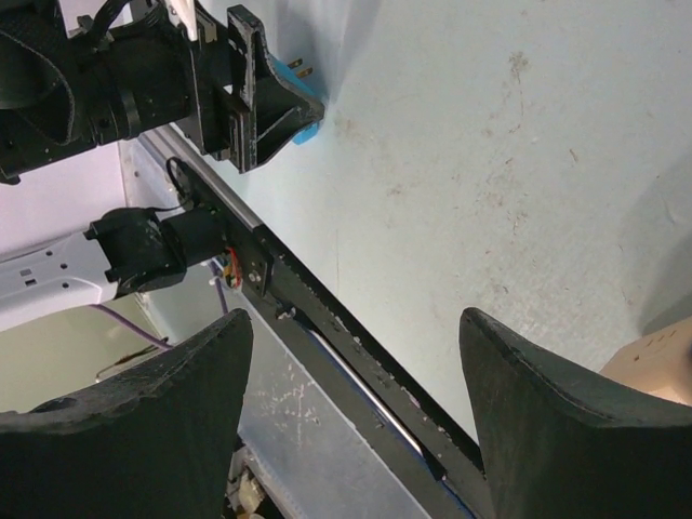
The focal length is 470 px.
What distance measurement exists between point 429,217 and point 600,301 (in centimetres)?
12.2

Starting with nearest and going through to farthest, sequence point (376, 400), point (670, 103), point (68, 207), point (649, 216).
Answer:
1. point (670, 103)
2. point (649, 216)
3. point (376, 400)
4. point (68, 207)

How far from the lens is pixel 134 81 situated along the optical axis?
255 mm

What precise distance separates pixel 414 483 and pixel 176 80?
0.416 metres

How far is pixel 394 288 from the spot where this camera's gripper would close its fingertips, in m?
0.240

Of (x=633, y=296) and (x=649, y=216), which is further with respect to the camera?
(x=633, y=296)

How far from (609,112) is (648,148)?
0.025 m

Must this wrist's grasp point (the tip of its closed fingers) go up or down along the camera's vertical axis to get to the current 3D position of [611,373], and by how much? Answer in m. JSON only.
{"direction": "down", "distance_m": 0.034}

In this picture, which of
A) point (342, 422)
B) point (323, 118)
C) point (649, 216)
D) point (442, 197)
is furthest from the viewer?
point (342, 422)

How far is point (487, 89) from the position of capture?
10.28 inches

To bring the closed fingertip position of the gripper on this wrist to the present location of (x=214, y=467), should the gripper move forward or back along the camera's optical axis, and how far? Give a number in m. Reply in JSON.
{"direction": "back", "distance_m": 0.038}

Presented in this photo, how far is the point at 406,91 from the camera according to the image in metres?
0.303

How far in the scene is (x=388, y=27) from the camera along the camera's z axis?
0.294 meters

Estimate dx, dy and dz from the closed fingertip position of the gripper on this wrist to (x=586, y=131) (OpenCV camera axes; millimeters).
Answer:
(118, -83, 81)

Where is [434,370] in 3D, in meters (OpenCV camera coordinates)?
(0.074, 0.093, 0.388)

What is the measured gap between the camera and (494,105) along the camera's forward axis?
0.855 feet

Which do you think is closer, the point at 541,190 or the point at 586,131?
the point at 586,131

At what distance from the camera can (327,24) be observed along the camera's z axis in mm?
332

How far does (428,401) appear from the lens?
41.1cm

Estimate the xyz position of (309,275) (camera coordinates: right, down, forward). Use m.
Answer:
(-0.037, 0.016, 0.482)

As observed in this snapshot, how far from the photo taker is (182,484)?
9.2 cm

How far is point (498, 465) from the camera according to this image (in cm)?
10.7

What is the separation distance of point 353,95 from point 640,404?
0.308 metres

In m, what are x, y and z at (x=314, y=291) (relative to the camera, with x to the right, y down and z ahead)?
(-0.032, 0.033, 0.481)

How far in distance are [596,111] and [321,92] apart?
0.207m

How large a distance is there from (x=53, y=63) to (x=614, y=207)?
0.272 metres

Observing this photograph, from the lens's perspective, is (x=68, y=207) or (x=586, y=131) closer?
(x=586, y=131)
